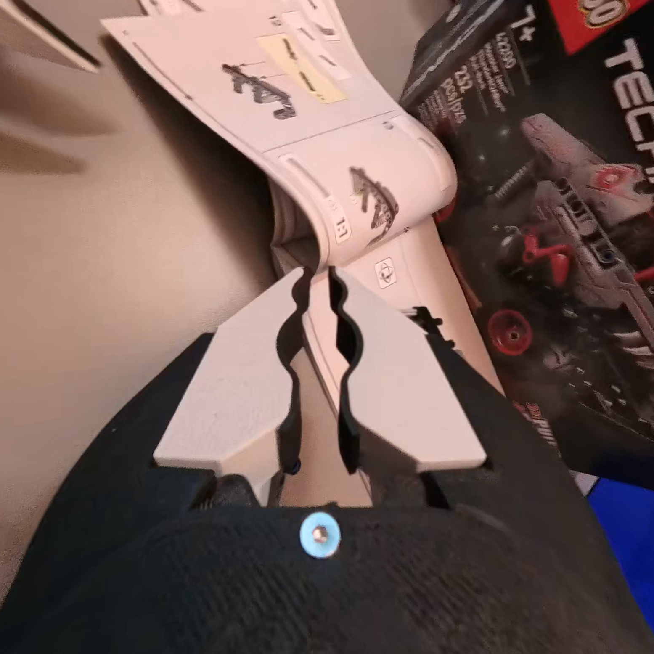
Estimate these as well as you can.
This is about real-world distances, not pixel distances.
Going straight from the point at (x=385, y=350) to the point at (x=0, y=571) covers 0.147 metres.
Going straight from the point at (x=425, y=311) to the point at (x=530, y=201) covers 0.081 metres.
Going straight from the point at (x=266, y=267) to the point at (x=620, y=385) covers 0.197 metres.
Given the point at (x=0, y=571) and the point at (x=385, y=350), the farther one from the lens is the point at (x=0, y=571).
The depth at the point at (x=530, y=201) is 0.178 metres.
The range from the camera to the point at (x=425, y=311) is 0.209 metres.
